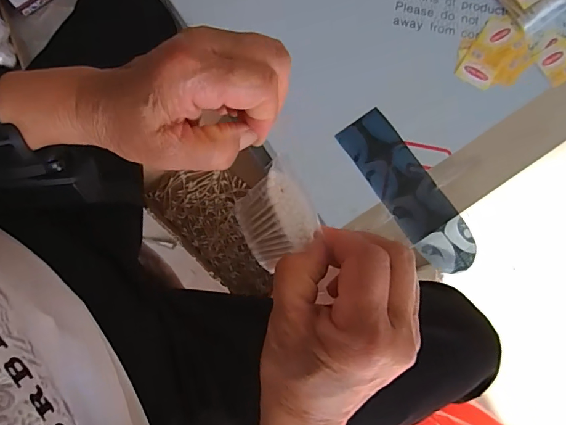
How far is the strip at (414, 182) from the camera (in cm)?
45.1
